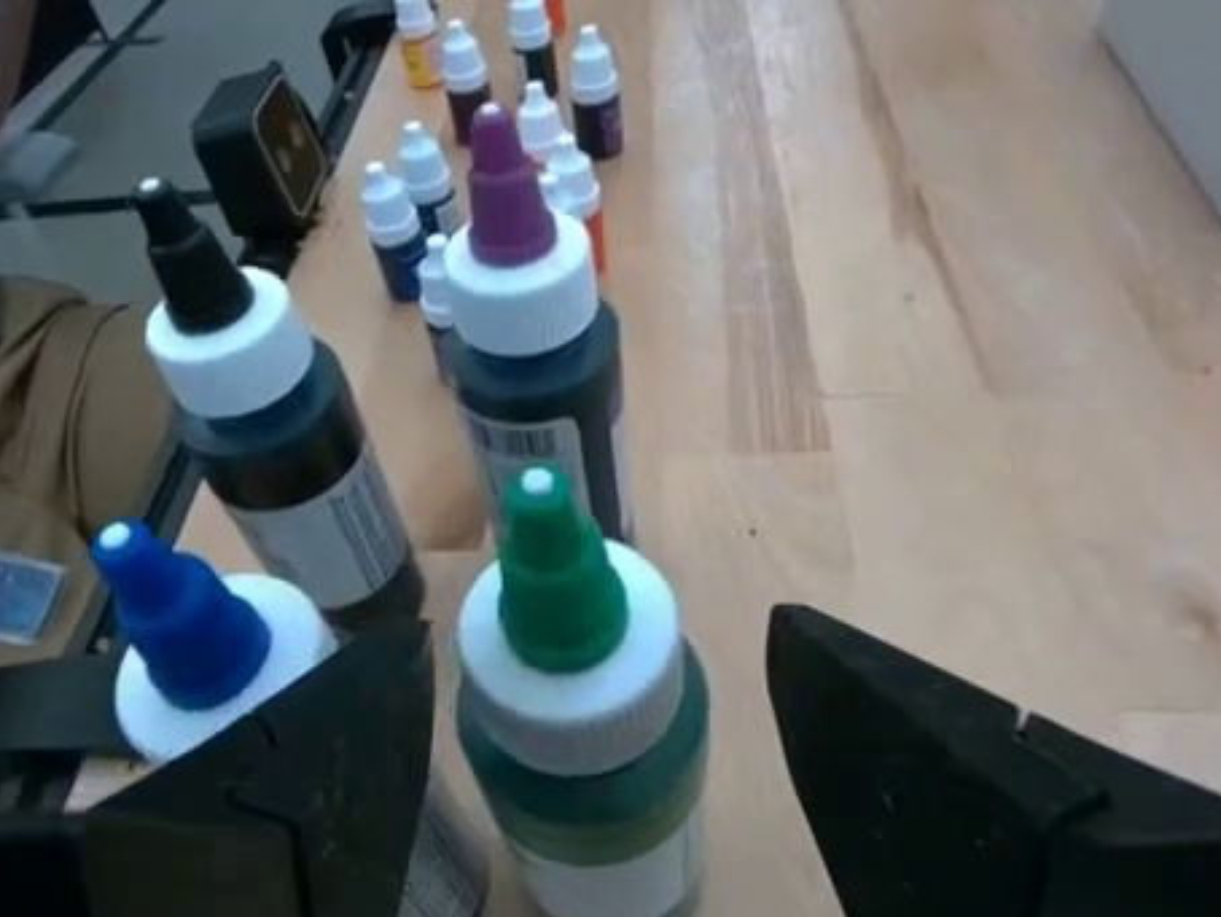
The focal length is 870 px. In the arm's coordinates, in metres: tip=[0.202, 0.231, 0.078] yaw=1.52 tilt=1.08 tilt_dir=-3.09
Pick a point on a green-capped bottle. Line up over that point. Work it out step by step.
Green-capped bottle: at (579, 713)
Spot straight below the gripper: (605, 637)
Gap right in the picture: about -0.003 m
Gap up in the picture: about -0.010 m
Picture right, in the arm's axes = (cos(yaw), sin(yaw)) = (cos(1.52), sin(1.52)) = (0.051, 0.999)
Picture up, in the arm's axes = (-sin(yaw), cos(yaw)) = (-0.999, 0.051)
Move = gap right * picture right + gap up * picture up = -0.003 * (0.051, 0.999) + (-0.010) * (-0.999, 0.051) = (0.010, -0.004) m
Goal = tip + move = (0.202, 0.231) + (0.010, -0.004) = (0.212, 0.227) m
Distance to move = sqrt(0.010^2 + (-0.004)^2) = 0.011 m
Lined up before the move (within 0.02 m)? 0.011 < 0.02, so yes
